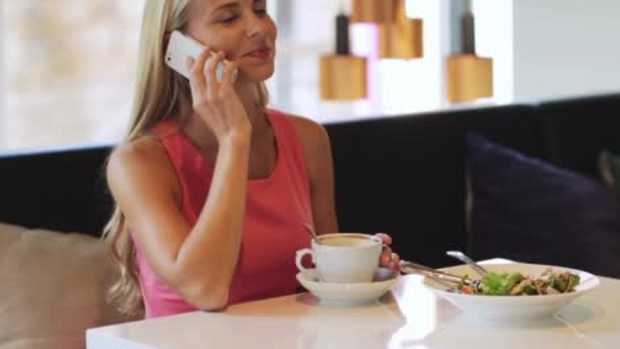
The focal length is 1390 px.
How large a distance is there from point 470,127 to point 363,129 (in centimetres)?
40

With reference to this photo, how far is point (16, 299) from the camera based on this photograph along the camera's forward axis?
2.58m

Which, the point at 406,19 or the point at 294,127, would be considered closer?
the point at 294,127

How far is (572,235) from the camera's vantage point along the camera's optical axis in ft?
11.6

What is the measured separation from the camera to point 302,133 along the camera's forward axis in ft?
8.66

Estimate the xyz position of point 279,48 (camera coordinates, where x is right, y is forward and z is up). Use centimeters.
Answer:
(-14, 632, 57)

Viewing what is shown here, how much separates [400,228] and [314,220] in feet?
2.69

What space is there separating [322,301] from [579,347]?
18.2 inches

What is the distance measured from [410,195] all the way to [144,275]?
4.04ft

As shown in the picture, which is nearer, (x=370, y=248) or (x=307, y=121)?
(x=370, y=248)

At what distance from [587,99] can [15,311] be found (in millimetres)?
2025

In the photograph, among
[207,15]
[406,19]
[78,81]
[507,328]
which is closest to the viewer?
[507,328]

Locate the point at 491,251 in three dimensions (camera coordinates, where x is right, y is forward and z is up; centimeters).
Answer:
(46, 351, -19)

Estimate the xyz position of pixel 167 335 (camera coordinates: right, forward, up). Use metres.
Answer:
(-0.20, 1.97, -0.23)

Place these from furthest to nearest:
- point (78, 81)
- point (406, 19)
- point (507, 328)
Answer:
point (78, 81) > point (406, 19) > point (507, 328)

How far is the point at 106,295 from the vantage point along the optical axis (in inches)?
105

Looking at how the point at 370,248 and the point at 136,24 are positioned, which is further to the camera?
the point at 136,24

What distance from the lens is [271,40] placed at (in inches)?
93.6

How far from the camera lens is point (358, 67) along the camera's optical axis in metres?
3.41

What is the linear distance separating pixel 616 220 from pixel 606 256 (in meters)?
0.13

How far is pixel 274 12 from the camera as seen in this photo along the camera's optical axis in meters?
6.08

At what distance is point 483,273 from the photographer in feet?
7.27

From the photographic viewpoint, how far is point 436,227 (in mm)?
3531
